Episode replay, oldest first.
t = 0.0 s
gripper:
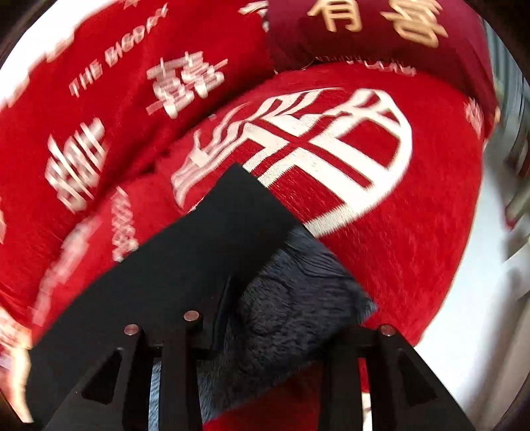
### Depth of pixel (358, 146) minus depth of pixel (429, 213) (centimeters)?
4.4

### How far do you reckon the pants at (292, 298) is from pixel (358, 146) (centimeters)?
14.4

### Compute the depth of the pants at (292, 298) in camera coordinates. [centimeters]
9.5

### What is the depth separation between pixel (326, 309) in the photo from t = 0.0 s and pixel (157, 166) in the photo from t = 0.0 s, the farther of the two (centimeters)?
28.9

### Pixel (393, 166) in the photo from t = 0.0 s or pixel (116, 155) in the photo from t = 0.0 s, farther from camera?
pixel (116, 155) in the photo from t = 0.0 s

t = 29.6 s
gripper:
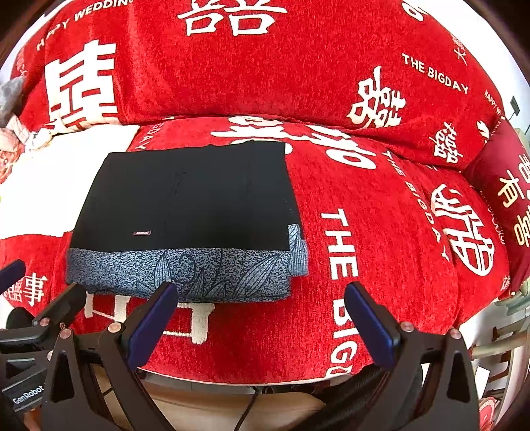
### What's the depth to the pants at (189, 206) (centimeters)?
20.4

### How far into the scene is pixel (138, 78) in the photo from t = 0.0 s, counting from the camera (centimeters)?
29.6

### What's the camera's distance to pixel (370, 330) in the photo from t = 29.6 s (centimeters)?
7.6

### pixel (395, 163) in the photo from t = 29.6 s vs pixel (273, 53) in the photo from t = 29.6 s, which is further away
pixel (395, 163) in the photo from t = 29.6 s

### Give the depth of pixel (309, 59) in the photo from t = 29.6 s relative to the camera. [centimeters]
33.4

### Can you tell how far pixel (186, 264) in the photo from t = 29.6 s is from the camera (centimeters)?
16.9

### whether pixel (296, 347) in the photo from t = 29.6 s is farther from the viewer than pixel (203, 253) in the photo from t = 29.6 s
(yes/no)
Yes.

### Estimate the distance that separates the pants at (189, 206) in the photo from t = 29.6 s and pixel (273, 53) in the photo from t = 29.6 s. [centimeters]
39.0

